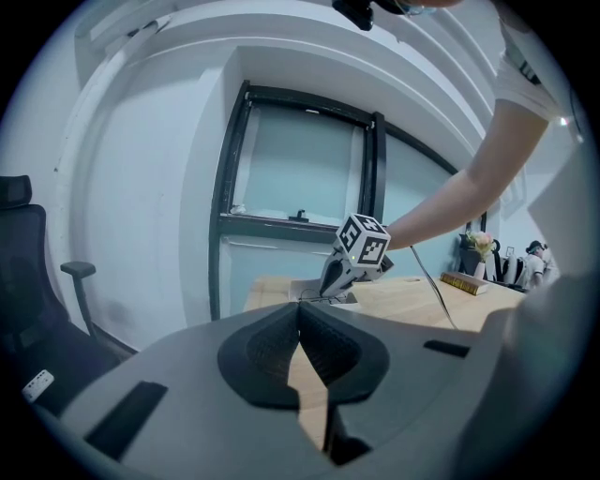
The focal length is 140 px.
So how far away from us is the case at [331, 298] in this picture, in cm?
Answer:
Roughly 31.6 cm from the viewpoint.
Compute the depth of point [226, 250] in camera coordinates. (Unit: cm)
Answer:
Looks like 74.5 cm.
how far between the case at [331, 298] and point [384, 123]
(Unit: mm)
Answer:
Straight line: 1173 mm.
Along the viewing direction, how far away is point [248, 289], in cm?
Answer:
About 80.3 cm.
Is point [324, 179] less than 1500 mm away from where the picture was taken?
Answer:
Yes.
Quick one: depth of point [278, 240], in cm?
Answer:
Roughly 78.1 cm from the viewpoint.
